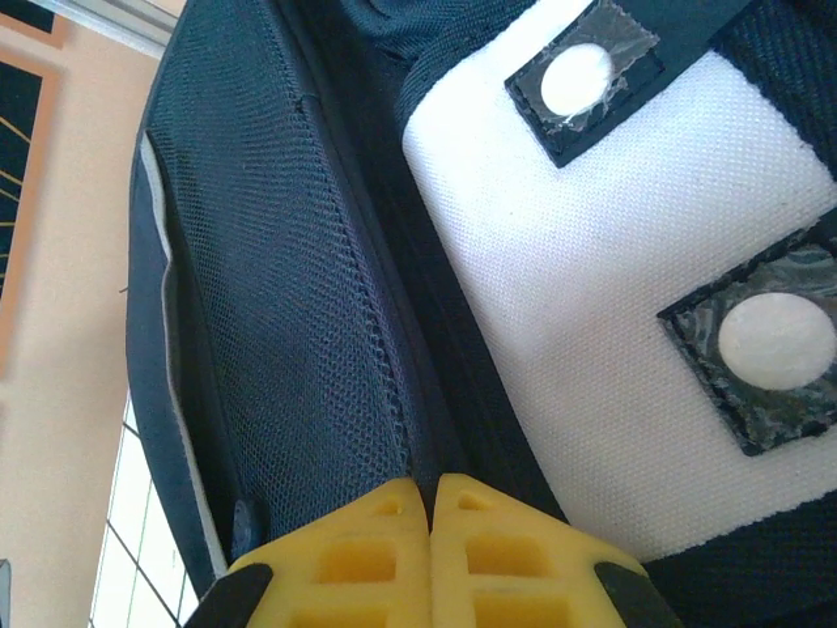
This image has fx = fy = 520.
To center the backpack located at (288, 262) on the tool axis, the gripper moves 3.8 cm left and 2.3 cm up.
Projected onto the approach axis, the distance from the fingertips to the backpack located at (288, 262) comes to 6.6 cm.
